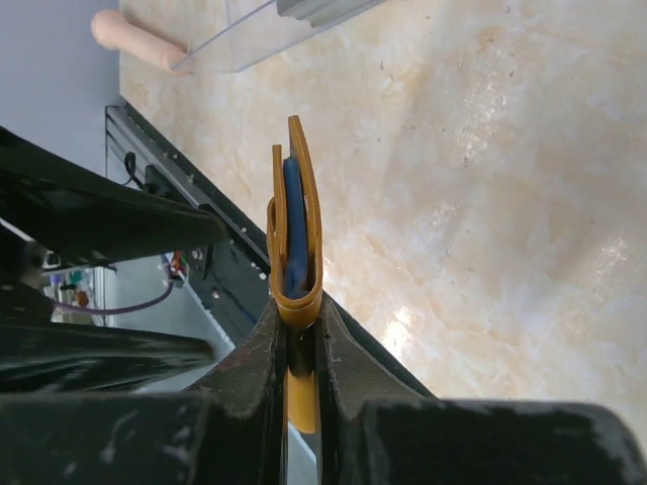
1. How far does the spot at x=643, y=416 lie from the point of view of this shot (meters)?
0.20
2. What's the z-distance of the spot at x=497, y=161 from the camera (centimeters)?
23
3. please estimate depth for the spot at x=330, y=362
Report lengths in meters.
0.09
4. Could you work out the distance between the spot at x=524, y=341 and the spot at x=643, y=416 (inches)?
2
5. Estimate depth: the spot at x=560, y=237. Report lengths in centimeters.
21
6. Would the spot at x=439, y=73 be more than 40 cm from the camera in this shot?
Nope.
